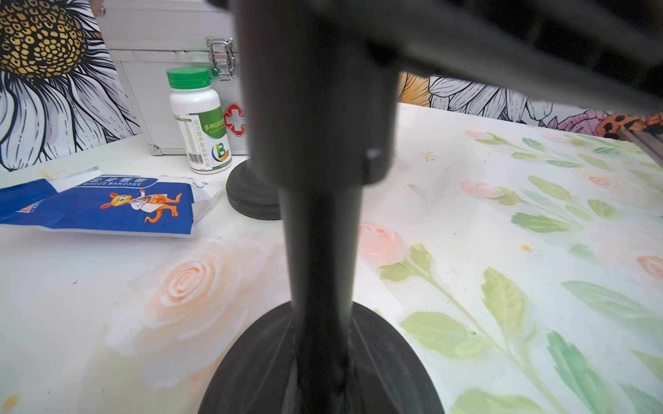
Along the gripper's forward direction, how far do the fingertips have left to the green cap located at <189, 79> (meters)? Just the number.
0.210
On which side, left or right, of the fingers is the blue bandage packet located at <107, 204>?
left
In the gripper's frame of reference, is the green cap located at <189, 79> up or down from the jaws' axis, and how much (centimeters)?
up 8.4
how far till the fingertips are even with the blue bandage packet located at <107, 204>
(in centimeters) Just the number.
10.5
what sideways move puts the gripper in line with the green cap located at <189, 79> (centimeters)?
left 14.2
